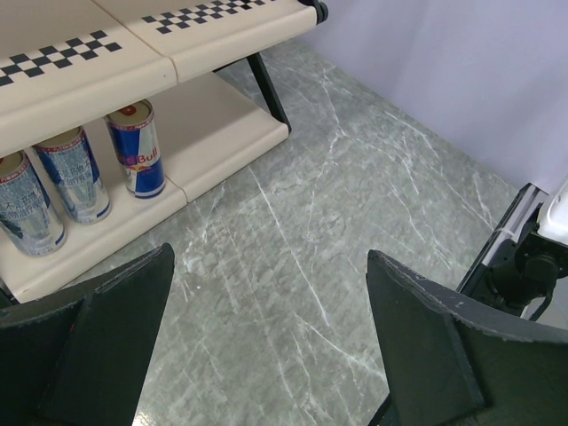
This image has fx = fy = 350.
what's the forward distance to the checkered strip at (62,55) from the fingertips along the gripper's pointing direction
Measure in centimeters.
22.5 centimetres
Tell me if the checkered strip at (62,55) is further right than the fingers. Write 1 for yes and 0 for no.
0
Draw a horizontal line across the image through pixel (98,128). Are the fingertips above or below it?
below
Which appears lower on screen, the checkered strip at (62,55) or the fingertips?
the fingertips
